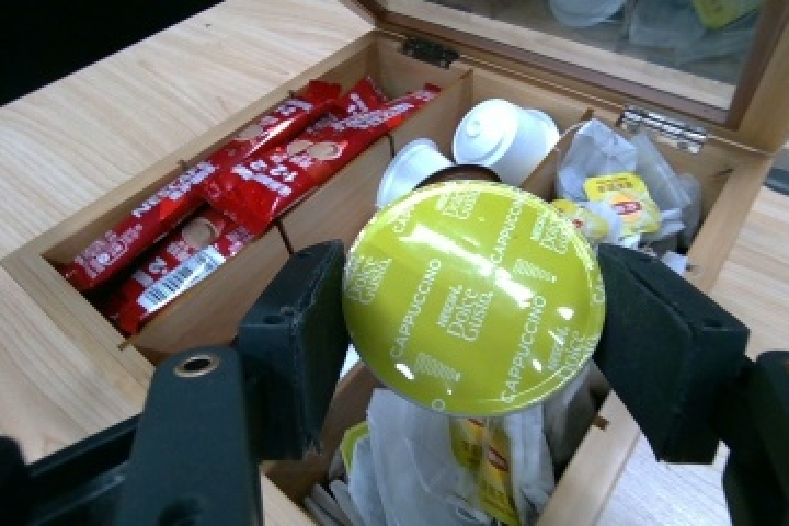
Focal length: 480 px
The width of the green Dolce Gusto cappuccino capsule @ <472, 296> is 4.7 centimeters.
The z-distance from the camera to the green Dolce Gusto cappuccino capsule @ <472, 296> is 8.1 centimeters.
